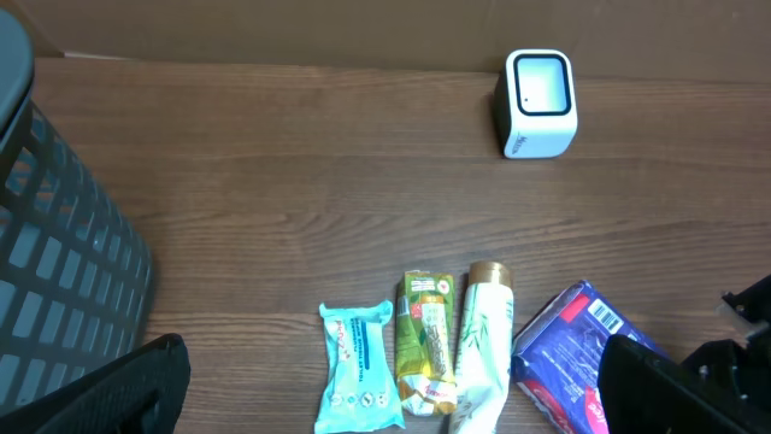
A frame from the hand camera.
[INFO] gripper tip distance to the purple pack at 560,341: 34.1 cm
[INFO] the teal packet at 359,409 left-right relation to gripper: left
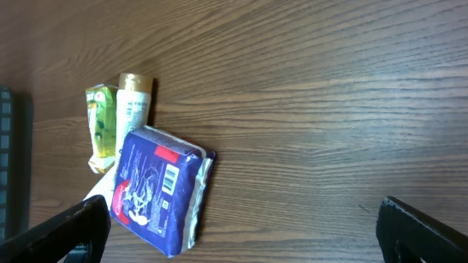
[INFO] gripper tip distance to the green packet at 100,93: 39.8 cm
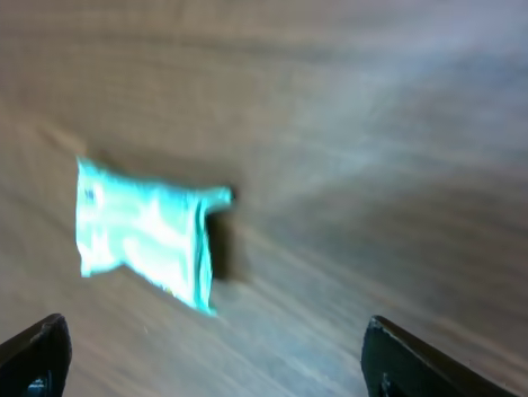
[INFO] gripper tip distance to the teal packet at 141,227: 14.4 cm
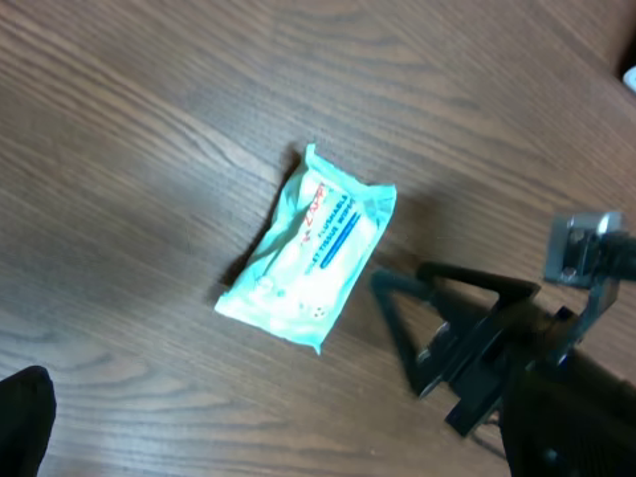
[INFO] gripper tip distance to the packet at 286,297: 18.0 cm
